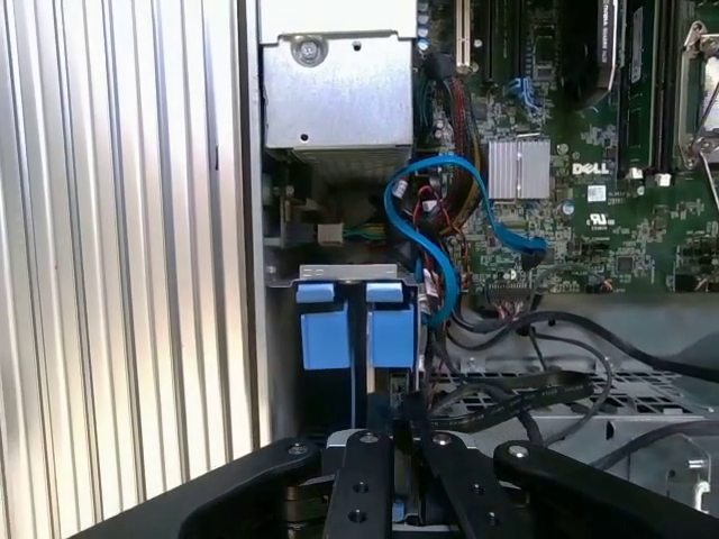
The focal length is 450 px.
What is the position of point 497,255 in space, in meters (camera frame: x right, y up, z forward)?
(0.103, 0.015, 0.331)

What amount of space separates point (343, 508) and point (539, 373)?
0.823 ft

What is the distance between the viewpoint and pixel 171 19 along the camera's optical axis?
348 millimetres

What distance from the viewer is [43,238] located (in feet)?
1.193

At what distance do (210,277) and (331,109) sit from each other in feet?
0.727

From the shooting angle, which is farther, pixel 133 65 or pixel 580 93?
pixel 133 65

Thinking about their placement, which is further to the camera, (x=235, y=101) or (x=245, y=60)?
(x=235, y=101)

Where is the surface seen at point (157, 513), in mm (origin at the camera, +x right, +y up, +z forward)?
(-36, -43, 78)

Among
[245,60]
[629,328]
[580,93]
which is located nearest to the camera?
[245,60]

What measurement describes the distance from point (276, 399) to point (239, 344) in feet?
0.525

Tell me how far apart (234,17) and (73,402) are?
0.345 meters

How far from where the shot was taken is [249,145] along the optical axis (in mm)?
187

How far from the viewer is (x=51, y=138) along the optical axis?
35.7cm

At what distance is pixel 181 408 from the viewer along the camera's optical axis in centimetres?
37.4

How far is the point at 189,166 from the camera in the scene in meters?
0.357

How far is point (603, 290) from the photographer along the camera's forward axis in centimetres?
32.9

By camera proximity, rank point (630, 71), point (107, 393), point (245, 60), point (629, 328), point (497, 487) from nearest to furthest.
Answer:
point (497, 487) → point (245, 60) → point (630, 71) → point (629, 328) → point (107, 393)

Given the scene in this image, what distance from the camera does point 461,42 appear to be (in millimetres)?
308

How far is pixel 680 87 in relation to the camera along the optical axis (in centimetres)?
31.3

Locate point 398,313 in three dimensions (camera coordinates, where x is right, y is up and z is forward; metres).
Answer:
(0.018, -0.017, 0.202)

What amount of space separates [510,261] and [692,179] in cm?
14.5

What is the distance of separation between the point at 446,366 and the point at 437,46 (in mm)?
235

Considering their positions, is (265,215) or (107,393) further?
(107,393)
